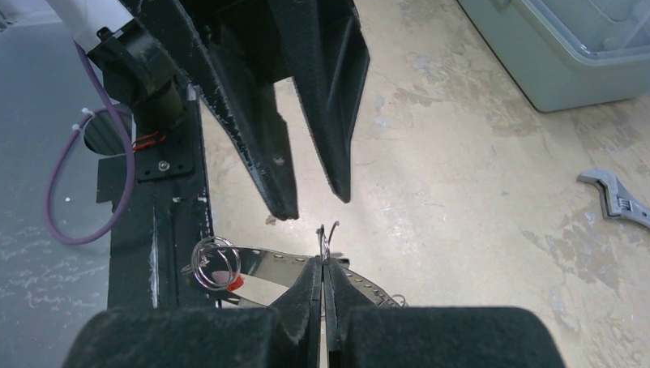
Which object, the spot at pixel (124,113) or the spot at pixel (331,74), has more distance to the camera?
spot at pixel (124,113)
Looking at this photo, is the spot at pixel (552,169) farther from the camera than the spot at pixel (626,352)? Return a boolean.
true
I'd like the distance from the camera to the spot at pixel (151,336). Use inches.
1.3
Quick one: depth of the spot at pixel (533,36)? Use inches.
19.4
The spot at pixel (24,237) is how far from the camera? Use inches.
15.6
